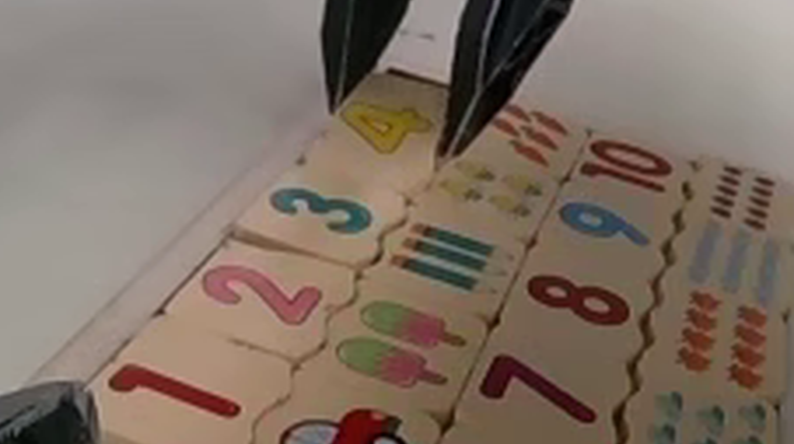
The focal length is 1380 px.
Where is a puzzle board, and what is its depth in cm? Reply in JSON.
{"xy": [487, 403], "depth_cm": 24.3}
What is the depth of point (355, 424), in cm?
23.0
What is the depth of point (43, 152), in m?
0.289
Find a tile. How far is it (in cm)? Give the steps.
Pixel: (187, 393)
Endpoints: (107, 370), (249, 430)
Apparent size = sqrt((249 - 107)^2 + (430 - 370)^2) = 154 px
Real size ≈ 2.6 cm
Distance = focal length * real size / apparent size = 1380 * 2.6 / 154 = 23.3 cm
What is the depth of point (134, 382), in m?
0.226
